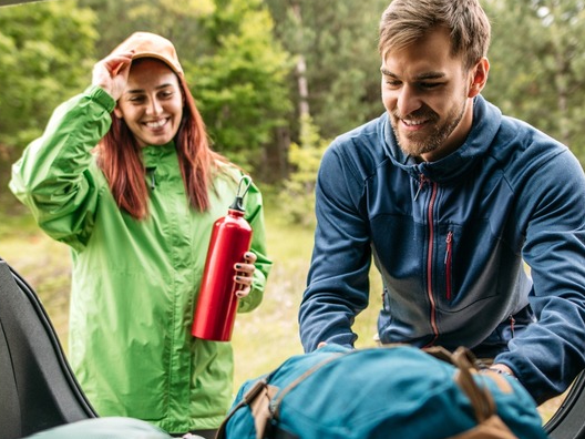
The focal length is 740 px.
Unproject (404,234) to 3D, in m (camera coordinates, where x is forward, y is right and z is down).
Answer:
(1.80, 0.28, 0.04)

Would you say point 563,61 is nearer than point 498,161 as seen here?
No

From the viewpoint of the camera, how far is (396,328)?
196cm

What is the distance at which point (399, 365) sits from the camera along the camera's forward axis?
1001mm

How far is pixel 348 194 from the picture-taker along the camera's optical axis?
71.4 inches

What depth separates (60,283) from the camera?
7.47 m

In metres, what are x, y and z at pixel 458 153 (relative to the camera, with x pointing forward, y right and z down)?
(1.69, 0.38, -0.15)

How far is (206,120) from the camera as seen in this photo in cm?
855

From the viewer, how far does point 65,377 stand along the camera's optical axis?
181cm

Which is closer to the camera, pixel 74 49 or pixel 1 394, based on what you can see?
pixel 1 394

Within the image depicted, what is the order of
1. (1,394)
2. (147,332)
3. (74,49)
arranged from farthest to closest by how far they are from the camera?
(74,49), (147,332), (1,394)

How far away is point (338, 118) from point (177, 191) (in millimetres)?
6320

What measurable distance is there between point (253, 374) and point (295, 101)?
12.9 ft

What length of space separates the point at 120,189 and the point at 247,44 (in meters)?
6.16

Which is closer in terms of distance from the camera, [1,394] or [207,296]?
[1,394]

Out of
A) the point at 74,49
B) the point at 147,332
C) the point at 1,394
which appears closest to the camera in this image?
the point at 1,394

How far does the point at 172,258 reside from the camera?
2107 mm

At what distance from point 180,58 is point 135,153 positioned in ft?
21.0

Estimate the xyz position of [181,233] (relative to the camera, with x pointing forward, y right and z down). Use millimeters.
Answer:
(2126, -318, 40)

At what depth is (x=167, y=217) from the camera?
7.00 ft

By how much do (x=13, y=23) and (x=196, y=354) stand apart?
6265 millimetres

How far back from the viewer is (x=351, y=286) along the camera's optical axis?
1.77 metres

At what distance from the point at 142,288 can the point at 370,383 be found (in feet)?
3.89
